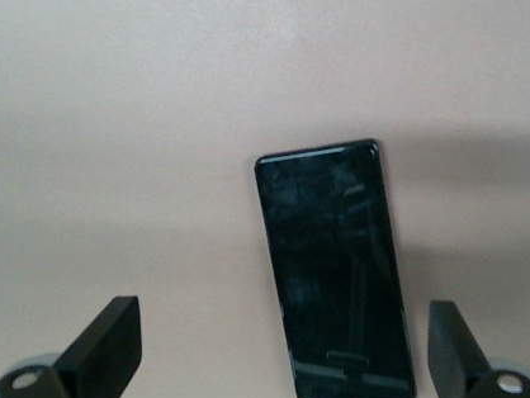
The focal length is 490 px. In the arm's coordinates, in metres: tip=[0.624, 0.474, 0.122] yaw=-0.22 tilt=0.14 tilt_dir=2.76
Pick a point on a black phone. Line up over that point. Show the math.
Black phone: at (322, 195)
Spot straight below the gripper: (328, 219)
Offset right in the picture ≈ -0.003 m
Offset up in the picture ≈ 0.014 m
Picture right, in the arm's axes = (cos(yaw), sin(yaw)) = (cos(-0.22), sin(-0.22)) = (0.976, -0.218)
Picture up, in the arm's axes = (-sin(yaw), cos(yaw)) = (0.218, 0.976)
Move = offset right * picture right + offset up * picture up = -0.003 * (0.976, -0.218) + 0.014 * (0.218, 0.976) = (0.000, 0.014) m
Target = tip + move = (0.624, 0.474) + (0.000, 0.014) = (0.624, 0.488) m
Distance to move = sqrt(0.000^2 + 0.014^2) = 0.014 m
Lined up before moving (within 0.02 m)? 0.014 < 0.02, so yes
